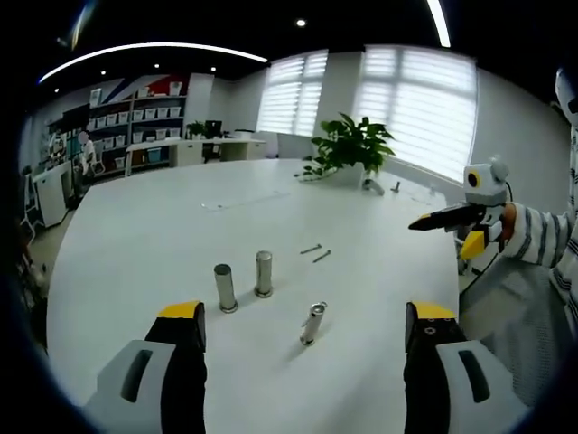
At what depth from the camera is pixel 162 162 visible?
360.5cm

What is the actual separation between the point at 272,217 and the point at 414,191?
46.82 inches

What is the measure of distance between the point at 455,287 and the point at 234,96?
19.883 ft

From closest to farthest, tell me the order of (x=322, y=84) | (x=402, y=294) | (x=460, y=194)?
(x=402, y=294) < (x=460, y=194) < (x=322, y=84)

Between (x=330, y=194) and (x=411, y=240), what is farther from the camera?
(x=330, y=194)

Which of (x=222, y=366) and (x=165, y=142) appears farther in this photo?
(x=165, y=142)

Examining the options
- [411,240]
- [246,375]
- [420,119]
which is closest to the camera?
[246,375]

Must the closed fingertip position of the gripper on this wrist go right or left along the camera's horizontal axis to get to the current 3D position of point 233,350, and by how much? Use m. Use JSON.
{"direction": "left", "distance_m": 0.078}

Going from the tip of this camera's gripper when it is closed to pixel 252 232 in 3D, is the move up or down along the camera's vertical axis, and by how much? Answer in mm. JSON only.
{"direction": "up", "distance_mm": 35}

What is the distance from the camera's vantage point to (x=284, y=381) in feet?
0.465

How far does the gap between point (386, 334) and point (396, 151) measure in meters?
2.516

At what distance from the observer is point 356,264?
34.4 centimetres

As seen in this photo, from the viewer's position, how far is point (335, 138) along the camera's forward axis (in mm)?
884

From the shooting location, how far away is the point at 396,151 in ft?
7.143

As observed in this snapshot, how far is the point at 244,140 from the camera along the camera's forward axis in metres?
2.927

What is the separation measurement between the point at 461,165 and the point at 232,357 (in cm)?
265.2

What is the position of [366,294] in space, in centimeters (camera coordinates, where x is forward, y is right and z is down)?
(27.5, 10.1, 11.5)

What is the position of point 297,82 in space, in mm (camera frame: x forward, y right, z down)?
(3014, -85, -2695)

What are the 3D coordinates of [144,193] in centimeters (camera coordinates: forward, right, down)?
(47.4, -52.9, -9.5)

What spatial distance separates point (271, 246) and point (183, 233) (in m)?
0.185

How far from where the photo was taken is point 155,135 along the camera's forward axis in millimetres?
3330

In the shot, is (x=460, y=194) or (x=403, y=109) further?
(x=403, y=109)

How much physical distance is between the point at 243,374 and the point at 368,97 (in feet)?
9.863

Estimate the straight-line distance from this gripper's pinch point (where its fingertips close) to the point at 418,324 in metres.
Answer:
0.070

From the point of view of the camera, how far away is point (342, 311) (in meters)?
0.240

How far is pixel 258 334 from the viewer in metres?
0.189

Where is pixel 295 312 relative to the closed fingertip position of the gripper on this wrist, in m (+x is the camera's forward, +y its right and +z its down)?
(0.113, -0.011, 0.059)
